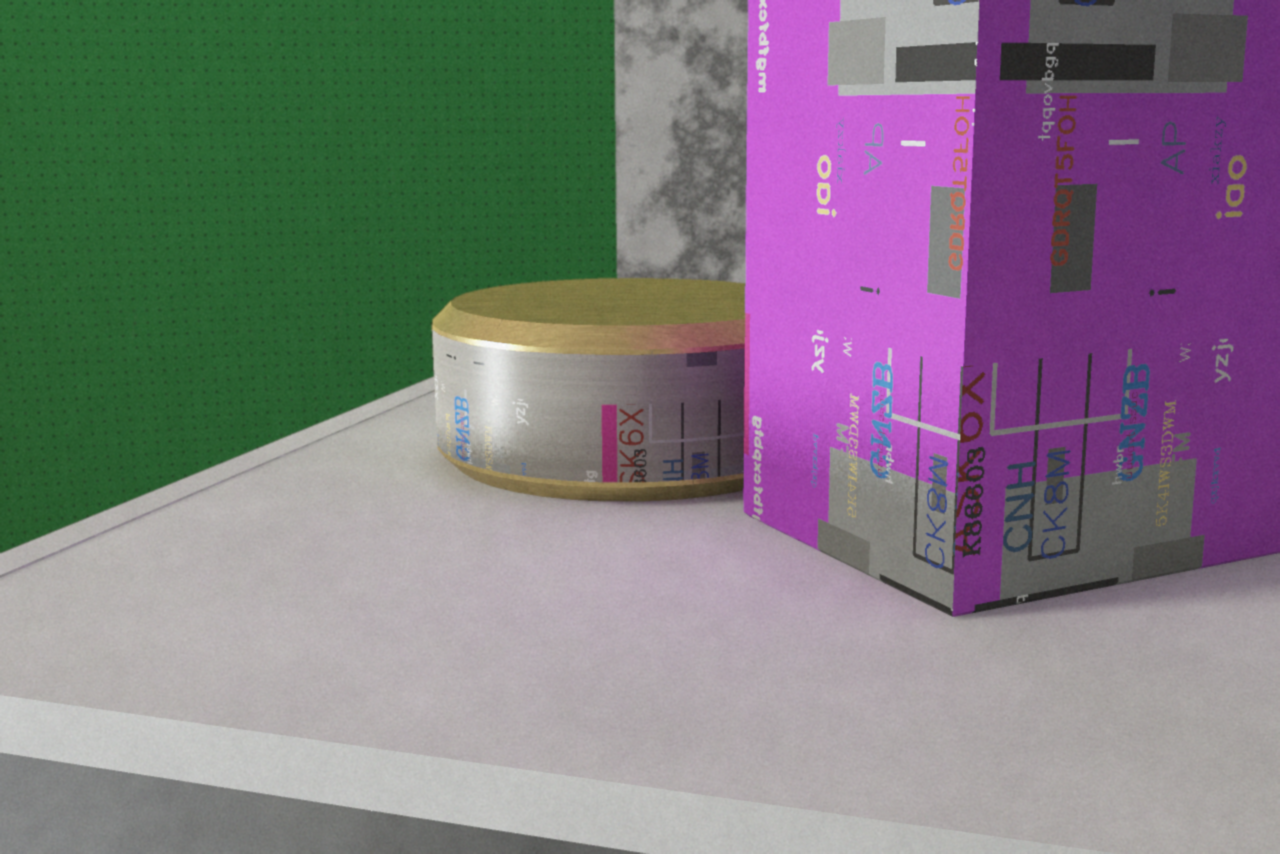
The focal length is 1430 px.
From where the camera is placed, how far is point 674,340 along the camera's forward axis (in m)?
0.27

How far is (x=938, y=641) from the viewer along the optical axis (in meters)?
0.21

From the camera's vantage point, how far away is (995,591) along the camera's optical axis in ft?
0.72

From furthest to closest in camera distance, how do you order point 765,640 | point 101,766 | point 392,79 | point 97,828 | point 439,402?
1. point 392,79
2. point 439,402
3. point 97,828
4. point 765,640
5. point 101,766

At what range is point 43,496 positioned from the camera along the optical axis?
2790 mm

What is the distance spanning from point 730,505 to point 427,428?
0.10m

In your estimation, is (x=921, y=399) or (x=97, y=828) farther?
(x=97, y=828)

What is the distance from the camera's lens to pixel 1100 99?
0.21 metres

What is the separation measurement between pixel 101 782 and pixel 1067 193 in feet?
0.66

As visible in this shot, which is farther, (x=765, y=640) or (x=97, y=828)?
(x=97, y=828)

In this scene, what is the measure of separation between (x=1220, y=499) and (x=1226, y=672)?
4.9 cm

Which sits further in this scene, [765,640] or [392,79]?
[392,79]

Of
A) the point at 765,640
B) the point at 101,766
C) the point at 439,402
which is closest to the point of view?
the point at 101,766

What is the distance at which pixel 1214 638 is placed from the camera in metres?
0.21

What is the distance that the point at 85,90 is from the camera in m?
2.65

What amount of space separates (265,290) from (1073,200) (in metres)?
2.72

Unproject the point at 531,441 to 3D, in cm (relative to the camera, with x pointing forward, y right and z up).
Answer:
(28.0, -2.1, -0.3)

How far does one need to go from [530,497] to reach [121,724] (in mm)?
113

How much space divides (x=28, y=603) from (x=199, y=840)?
0.09 meters

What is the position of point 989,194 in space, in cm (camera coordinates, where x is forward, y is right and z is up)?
(20.4, 5.0, 3.3)

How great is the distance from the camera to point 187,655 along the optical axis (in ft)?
0.67

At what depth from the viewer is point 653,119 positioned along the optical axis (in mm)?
2363

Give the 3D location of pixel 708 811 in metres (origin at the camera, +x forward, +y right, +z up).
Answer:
(0.163, 0.008, -0.044)
